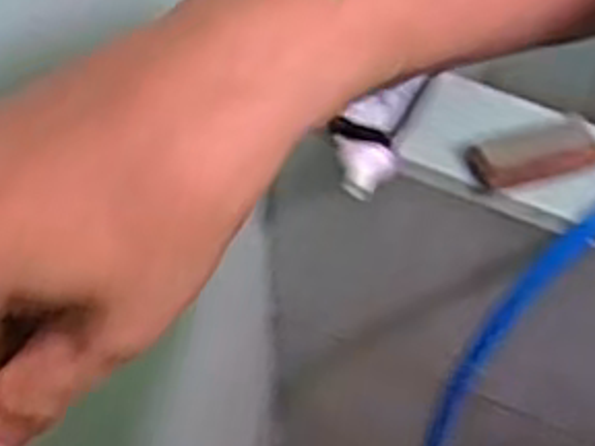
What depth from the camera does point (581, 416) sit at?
1.074 meters

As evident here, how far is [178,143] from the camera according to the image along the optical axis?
1.044 ft

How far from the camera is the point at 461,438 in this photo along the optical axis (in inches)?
47.64

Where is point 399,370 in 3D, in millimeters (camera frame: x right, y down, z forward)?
(96, 139, 1178)

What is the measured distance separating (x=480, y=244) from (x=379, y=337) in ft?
0.587

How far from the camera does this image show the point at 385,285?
1.089 metres

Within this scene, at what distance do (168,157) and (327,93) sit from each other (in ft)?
0.152

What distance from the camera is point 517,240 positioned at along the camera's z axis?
985mm

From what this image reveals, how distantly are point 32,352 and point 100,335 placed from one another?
0.080 feet

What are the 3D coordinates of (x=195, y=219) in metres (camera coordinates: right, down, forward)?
(-0.026, -0.001, 0.327)

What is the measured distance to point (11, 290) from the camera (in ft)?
1.056

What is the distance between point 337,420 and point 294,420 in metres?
0.056

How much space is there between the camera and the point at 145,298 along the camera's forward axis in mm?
333

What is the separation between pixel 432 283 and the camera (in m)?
1.064

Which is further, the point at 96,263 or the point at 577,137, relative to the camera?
the point at 577,137

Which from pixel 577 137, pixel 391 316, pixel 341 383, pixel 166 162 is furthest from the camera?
pixel 341 383

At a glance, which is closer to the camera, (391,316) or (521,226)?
(521,226)

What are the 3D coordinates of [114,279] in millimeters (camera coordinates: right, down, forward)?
(-46, 14, 326)

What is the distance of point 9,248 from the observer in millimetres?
317

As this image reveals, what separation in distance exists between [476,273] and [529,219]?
3.16 inches

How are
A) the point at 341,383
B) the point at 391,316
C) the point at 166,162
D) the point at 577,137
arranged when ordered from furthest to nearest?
1. the point at 341,383
2. the point at 391,316
3. the point at 577,137
4. the point at 166,162

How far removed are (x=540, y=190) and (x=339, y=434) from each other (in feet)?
1.517

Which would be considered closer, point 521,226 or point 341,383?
point 521,226
